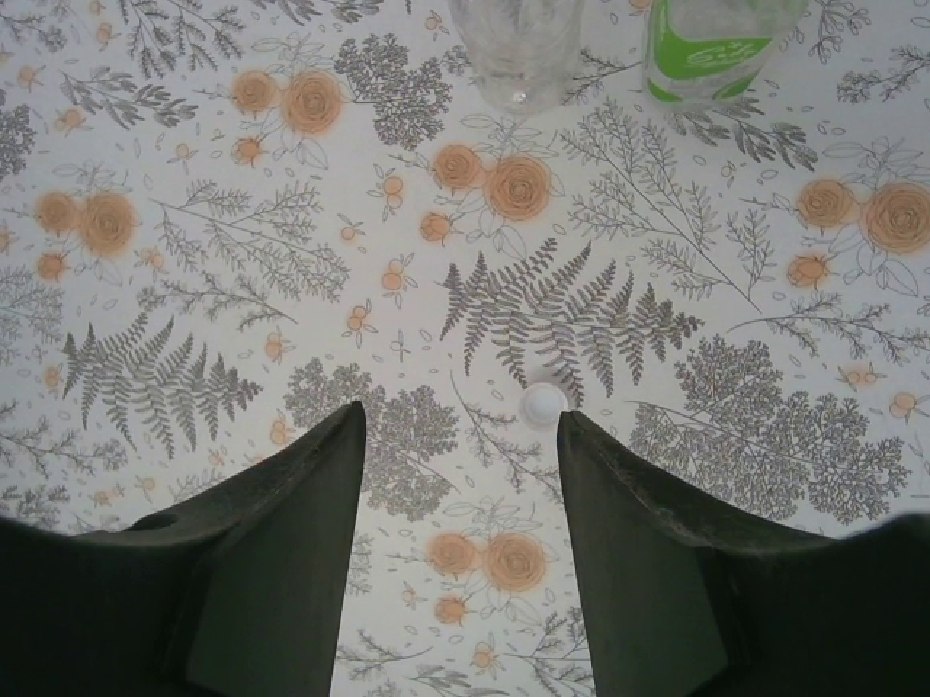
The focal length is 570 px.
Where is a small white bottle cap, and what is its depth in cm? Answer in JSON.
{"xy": [544, 402], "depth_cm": 35.7}
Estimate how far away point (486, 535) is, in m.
0.37
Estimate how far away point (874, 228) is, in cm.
32.0
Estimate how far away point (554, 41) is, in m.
0.28
